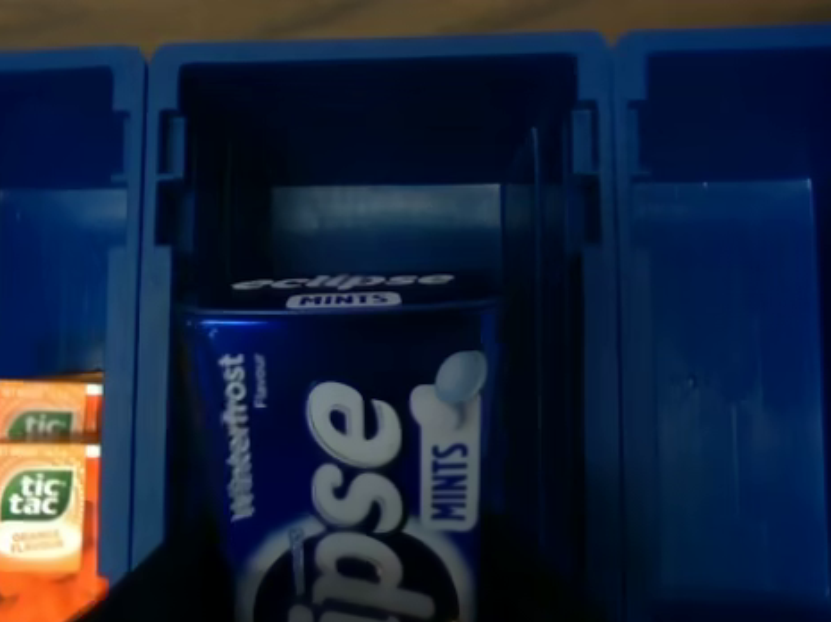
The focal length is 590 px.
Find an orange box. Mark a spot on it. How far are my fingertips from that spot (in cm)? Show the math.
Where the fingertips would meet: at (365, 507), depth ≈ 9.9 cm
Orange box: at (41, 411), depth ≈ 16.8 cm
Forward = object depth − fingertip depth = 16.8 − 9.9 = 6.9 cm
Right of the fingertips ≈ -9.3 cm
Down from the fingertips ≈ -0.6 cm
Straight-line distance = √(forward² + right² + down²) = √(6.9² + (-9.3)² + (-0.6)²) = 11.6 cm
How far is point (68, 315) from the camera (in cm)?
20.6
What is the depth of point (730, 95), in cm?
13.8
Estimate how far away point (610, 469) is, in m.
0.114
